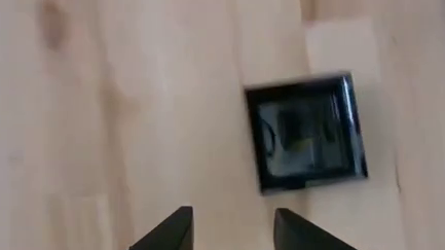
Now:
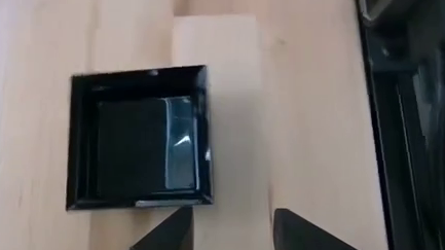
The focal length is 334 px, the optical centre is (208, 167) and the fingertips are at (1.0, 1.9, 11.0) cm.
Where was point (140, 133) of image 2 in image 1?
[296, 127]
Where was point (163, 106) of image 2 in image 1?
[311, 104]
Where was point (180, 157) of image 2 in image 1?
[329, 143]
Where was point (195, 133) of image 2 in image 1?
[339, 123]
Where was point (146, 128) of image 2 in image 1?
[300, 122]
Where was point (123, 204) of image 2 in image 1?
[297, 184]
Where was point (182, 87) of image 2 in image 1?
[325, 89]
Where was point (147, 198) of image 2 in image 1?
[312, 178]
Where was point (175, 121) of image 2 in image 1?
[321, 115]
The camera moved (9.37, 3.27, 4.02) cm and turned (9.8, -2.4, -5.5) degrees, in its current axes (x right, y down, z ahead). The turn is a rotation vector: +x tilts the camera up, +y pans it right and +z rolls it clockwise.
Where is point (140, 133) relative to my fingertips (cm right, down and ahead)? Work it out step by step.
Same point in image 1: (296, 127)
Lens distortion: small
Corrected for the turn = (296, 127) rotated by (-9.8, 2.4, 5.5) degrees = (312, 193)
Parallax in x = 312 - 140 = 172 px
Pixels from centre = 312 - 208 = 104 px
Depth = (focal length × move right - pixels from centre × move ahead) / parallax = (334 × 9.37 - 104 × 4.02) / 172 = (3129.58 - 418.08) / 172 = 2711.5 / 172 = 15.8 cm
Right of the camera = (x - centre x) × depth / focal length = (140 - 208) × 15.8 / 334 = -3.2 cm
Down from the camera = (y - centre y) × depth / focal length = (133 - 167) × 15.8 / 334 = -1.6 cm
Offset = (right, down, depth) - fingertips = (-3.2, -1.6, 15.8) - (1.0, 1.9, 11.0) = (-4.2, -3.5, 4.8) cm
Between the fingers? no
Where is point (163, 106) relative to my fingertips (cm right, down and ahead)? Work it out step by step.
Same point in image 1: (311, 104)
Lens distortion: small
Corrected for the turn = (311, 104) rotated by (-9.8, 2.4, 5.5) degrees = (328, 172)
Parallax in x = 328 - 163 = 165 px
Pixels from centre = 328 - 208 = 120 px
Depth = (focal length × move right - pixels from centre × move ahead) / parallax = (334 × 9.37 - 120 × 4.02) / 165 = (3129.58 - 482.4) / 165 = 2647.18 / 165 = 16.0 cm
Right of the camera = (x - centre x) × depth / focal length = (163 - 208) × 16.0 / 334 = -2.2 cm
Down from the camera = (y - centre y) × depth / focal length = (106 - 167) × 16.0 / 334 = -2.9 cm
Offset = (right, down, depth) - fingertips = (-2.2, -2.9, 16.0) - (1.0, 1.9, 11.0) = (-3.2, -4.8, 5.0) cm
Between the fingers? no
